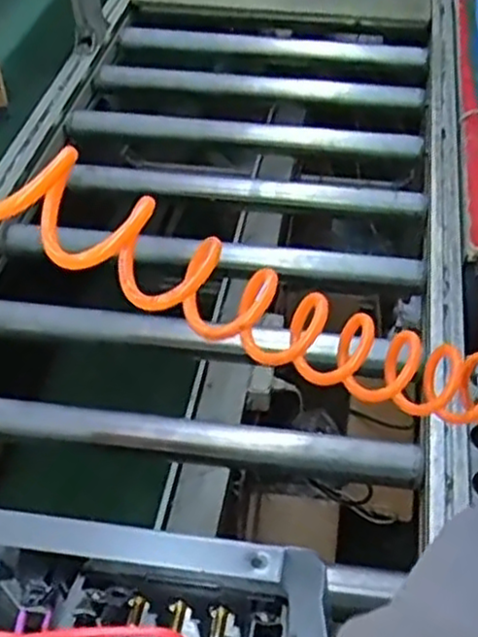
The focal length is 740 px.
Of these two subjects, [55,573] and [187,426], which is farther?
[187,426]

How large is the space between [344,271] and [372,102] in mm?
445

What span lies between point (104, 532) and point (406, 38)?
136.3 centimetres

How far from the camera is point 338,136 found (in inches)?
45.51

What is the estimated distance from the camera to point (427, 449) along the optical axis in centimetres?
76.8

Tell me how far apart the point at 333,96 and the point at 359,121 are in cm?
8.8

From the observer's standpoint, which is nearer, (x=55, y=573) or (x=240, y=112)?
(x=55, y=573)

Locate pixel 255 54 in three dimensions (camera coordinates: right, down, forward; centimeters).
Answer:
(3.2, -48.1, 135.8)

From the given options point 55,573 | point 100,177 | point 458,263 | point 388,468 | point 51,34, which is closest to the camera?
point 55,573

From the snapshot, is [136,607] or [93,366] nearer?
[136,607]

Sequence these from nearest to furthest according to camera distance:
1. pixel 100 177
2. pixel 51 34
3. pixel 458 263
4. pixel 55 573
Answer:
pixel 55 573 → pixel 458 263 → pixel 100 177 → pixel 51 34

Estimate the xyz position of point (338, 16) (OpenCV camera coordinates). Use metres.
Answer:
(0.197, -0.589, 1.447)

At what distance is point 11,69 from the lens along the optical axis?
1231 mm

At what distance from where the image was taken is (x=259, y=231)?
130.4 cm

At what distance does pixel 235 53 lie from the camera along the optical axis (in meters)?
1.355

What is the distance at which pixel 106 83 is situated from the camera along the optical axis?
4.250ft

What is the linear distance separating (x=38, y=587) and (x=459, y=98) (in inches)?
43.36

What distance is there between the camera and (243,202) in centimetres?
111.0

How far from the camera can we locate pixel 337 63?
1.337 meters

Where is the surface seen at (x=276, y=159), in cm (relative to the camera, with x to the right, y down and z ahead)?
(6.9, -28.2, 131.7)

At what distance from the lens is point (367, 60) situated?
1324mm

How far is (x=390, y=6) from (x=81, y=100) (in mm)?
628

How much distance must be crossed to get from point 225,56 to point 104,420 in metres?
0.824
